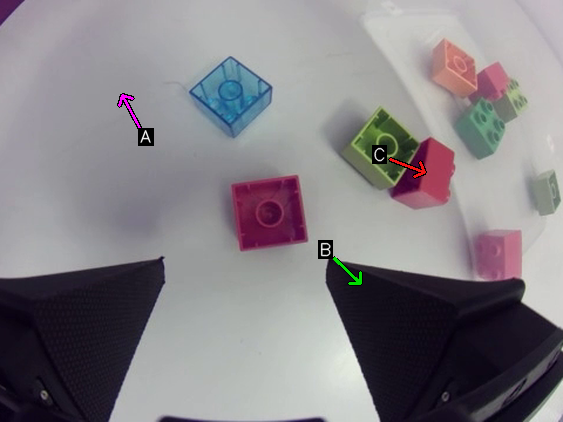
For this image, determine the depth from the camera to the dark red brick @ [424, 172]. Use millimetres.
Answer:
approximately 121 mm
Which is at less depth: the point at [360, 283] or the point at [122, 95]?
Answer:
the point at [360, 283]
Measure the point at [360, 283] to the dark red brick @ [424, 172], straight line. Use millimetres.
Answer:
approximately 73 mm
